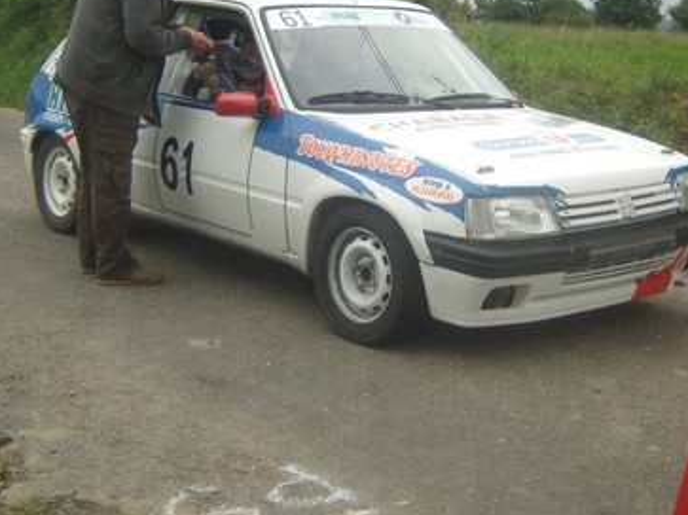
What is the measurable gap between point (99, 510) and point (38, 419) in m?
0.88

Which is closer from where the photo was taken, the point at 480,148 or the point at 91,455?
the point at 91,455

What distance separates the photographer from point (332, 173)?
17.8 ft

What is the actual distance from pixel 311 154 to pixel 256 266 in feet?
5.06

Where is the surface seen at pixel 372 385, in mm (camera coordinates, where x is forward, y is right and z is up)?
(4935, 127, -565)

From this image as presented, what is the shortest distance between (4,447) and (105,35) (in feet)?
8.84

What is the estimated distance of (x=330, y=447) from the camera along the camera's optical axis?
428 cm

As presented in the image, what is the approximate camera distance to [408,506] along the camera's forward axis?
3795mm

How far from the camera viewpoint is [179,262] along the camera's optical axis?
22.9 feet

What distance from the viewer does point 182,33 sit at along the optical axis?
20.0 ft

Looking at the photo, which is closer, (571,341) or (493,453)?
(493,453)

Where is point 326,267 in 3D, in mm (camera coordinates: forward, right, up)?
(5545, -85, -51)

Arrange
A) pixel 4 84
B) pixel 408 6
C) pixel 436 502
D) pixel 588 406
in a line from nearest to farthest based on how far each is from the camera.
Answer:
pixel 436 502
pixel 588 406
pixel 408 6
pixel 4 84

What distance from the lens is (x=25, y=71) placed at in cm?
1778

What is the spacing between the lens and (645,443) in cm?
439

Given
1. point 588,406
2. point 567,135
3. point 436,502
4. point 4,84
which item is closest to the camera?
point 436,502

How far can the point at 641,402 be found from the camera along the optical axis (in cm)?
482

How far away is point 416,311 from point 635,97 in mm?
5948

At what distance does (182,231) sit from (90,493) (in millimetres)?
3994

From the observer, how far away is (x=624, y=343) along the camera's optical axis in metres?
5.56

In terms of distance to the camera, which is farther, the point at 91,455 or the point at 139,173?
the point at 139,173

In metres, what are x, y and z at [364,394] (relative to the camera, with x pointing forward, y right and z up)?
(4.82, 0.09, -0.59)

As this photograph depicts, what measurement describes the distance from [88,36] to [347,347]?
2.32 meters
